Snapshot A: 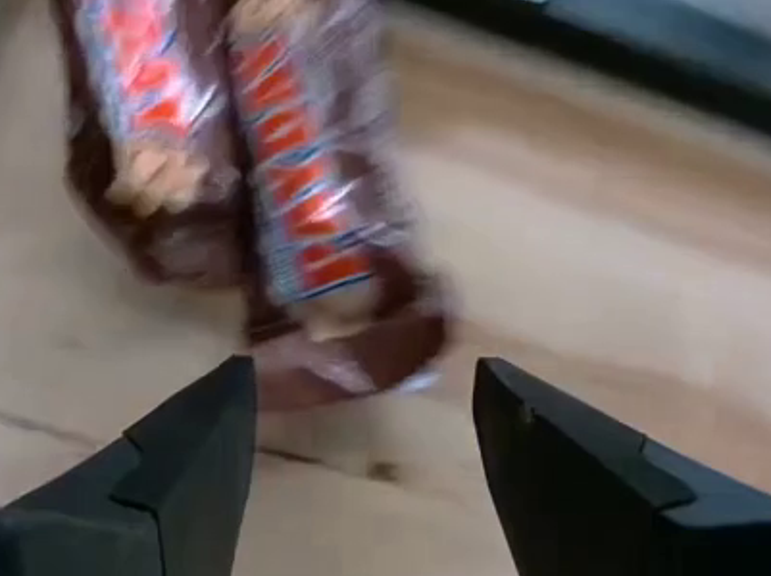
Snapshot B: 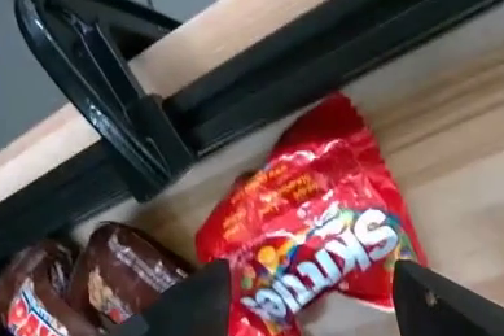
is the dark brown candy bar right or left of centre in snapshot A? left
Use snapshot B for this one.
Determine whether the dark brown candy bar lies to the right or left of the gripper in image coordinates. left
